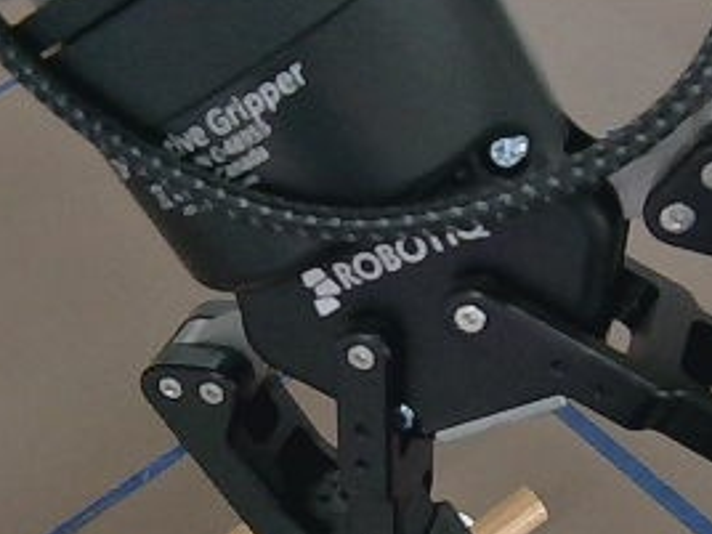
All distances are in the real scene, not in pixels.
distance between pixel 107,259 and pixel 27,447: 14.6 cm.
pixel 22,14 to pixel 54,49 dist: 0.8 cm.
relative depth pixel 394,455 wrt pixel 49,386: -46.6 cm.
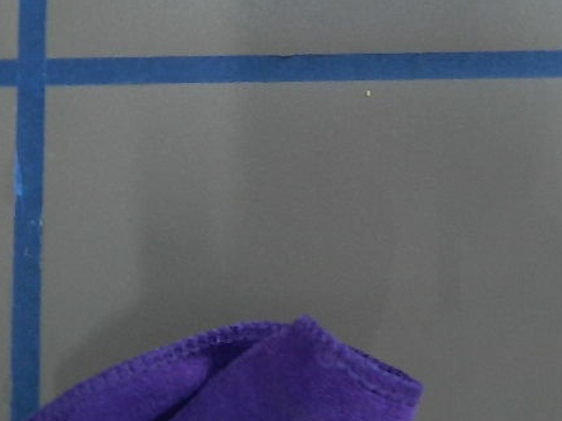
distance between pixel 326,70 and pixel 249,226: 6.3 cm.
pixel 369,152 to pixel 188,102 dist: 6.8 cm.
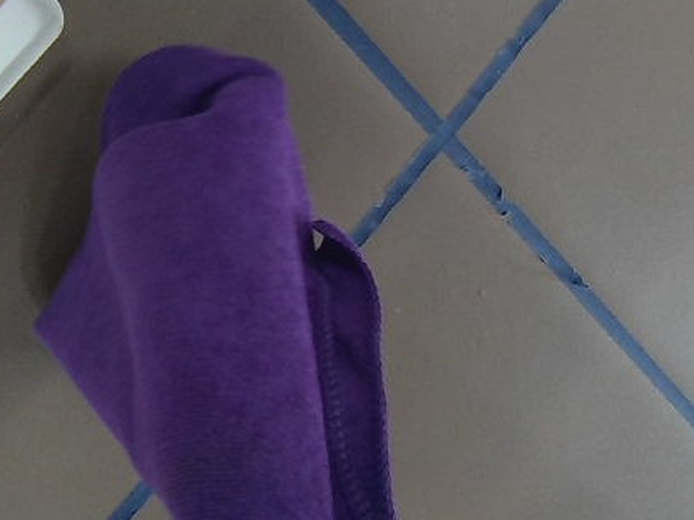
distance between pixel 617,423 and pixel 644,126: 18.8 cm.
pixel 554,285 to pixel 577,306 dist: 2.4 cm.
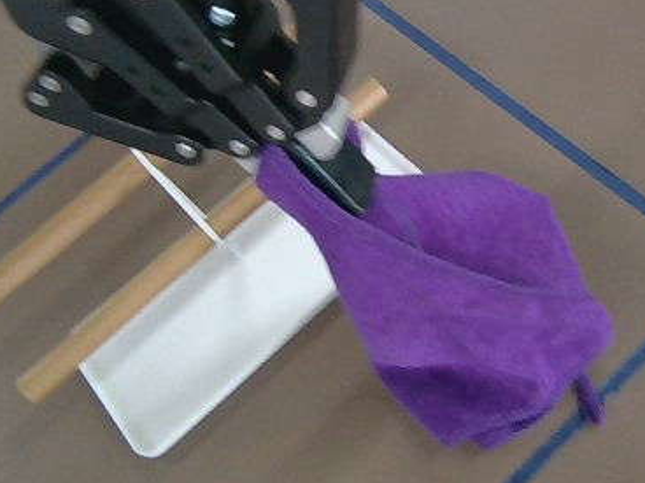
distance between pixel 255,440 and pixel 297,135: 28.6 cm.
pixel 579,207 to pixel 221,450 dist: 26.1 cm.
